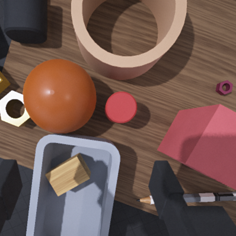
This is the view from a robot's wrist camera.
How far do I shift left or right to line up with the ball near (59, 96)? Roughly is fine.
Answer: left: 2 cm
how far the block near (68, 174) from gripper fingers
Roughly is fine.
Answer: about 7 cm
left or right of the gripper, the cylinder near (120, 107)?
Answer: right
